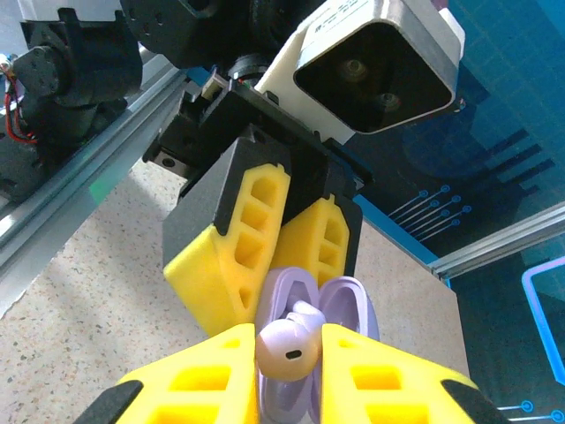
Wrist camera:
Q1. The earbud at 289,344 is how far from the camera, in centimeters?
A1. Around 8.3 centimeters.

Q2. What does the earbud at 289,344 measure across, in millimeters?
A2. About 15 millimeters across.

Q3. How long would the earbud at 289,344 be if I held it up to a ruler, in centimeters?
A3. Best guess, 2.2 centimeters.

